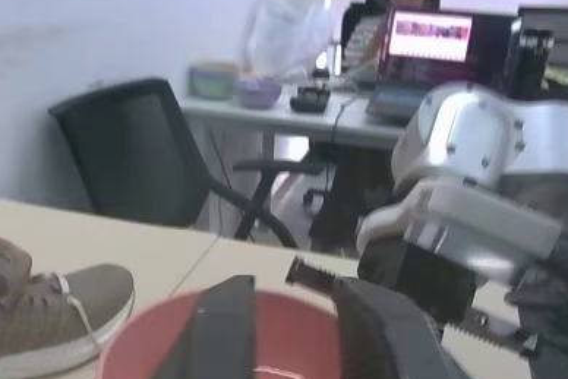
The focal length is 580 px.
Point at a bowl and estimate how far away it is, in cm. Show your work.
Pixel: (213, 79)
Edge pixels: (189, 80), (236, 80)
Apparent size = 236 - 189 = 47 px
Real size ≈ 11.9 cm
Distance = focal length · real size / apparent size = 580 · 11.9 / 47 = 146.9 cm
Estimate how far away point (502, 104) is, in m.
0.299
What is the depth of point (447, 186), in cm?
23.8
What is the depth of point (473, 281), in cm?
25.2
